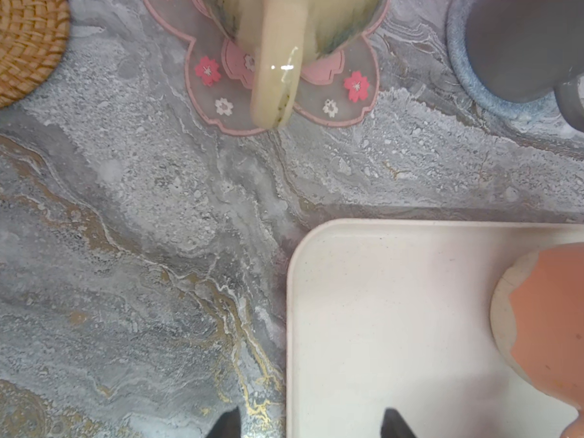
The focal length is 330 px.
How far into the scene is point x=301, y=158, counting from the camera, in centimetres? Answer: ~20.6 centimetres
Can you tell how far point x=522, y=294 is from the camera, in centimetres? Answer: ~17.9 centimetres
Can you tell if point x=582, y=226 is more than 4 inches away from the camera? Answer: Yes
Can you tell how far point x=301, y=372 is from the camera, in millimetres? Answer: ~188 millimetres
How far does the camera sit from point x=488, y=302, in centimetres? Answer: ~21.1 centimetres
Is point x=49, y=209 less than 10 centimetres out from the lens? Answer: No
